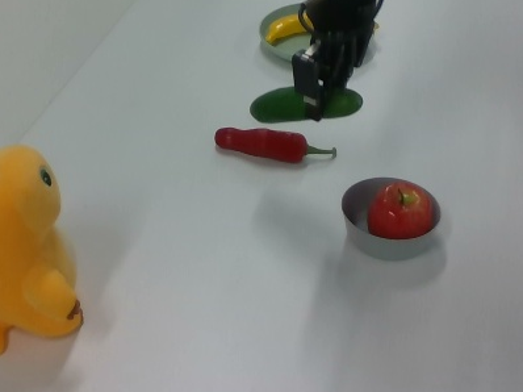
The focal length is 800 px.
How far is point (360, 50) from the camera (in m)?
0.962
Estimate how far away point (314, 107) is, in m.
0.941
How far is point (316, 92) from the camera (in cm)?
91.2
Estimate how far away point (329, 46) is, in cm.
89.4
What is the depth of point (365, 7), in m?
0.866
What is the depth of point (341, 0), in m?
0.855
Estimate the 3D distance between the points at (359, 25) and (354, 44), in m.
0.049
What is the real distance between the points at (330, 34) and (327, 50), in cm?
1.9
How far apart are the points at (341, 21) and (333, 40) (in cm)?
3.1
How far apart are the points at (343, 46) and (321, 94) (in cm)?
6.1
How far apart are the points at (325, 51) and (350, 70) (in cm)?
8.1
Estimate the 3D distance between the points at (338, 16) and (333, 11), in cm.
0.8
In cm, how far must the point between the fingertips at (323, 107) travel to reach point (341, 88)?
3.0
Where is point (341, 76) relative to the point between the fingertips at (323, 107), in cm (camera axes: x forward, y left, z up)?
-0.9, -1.9, 3.6
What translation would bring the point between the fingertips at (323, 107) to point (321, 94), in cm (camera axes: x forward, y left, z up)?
-5.1, 1.3, 1.4
